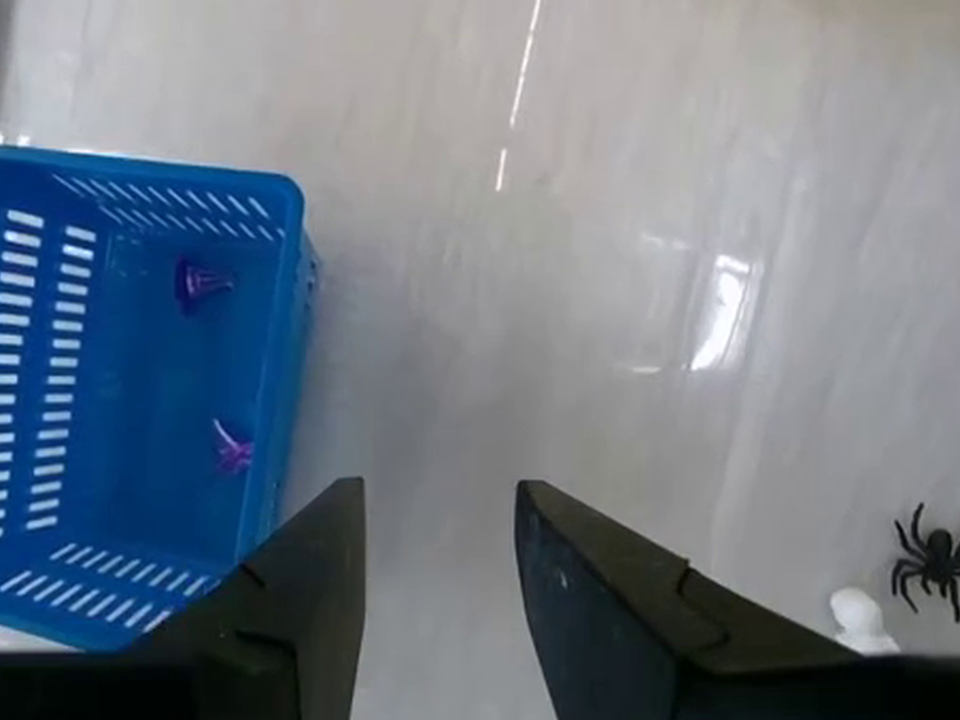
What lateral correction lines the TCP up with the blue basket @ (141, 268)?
left: 10.3 centimetres

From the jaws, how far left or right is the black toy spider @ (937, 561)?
right: 16.0 centimetres

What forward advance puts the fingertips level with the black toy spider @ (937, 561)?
8.2 centimetres

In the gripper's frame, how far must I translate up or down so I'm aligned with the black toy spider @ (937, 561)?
down: 6.5 centimetres

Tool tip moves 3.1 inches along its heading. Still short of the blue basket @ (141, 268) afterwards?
yes

